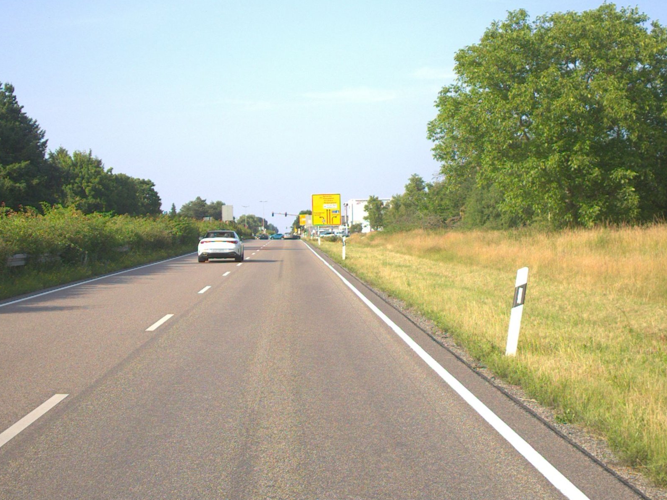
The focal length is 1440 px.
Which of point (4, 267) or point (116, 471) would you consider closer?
point (116, 471)

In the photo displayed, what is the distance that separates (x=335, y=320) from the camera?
2307 centimetres

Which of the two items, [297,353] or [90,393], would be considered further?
[297,353]

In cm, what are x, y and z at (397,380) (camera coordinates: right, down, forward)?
(64, 128, 1428)

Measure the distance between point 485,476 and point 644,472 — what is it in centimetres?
117

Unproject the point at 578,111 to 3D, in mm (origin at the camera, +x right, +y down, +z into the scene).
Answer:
(10173, -5717, 60027)

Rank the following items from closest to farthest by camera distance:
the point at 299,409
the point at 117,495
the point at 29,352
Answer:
the point at 117,495 → the point at 299,409 → the point at 29,352

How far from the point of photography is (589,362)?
1519 cm

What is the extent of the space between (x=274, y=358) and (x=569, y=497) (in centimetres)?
860

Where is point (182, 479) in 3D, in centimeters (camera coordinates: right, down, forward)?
(-90, 136, 860)

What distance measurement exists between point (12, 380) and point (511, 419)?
522cm

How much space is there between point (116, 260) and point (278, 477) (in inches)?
1670

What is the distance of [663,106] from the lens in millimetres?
58910

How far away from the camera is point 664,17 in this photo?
2368 inches

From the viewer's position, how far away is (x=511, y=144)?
6143cm

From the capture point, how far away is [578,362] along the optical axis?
50.4ft

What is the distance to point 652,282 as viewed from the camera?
30.3 meters

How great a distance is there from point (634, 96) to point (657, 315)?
113 feet

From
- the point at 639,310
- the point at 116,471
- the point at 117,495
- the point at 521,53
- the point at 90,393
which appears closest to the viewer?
the point at 117,495

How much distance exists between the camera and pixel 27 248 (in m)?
35.9

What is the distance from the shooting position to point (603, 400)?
1236 cm

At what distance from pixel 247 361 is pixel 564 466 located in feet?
23.9

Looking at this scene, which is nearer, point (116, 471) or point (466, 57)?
point (116, 471)
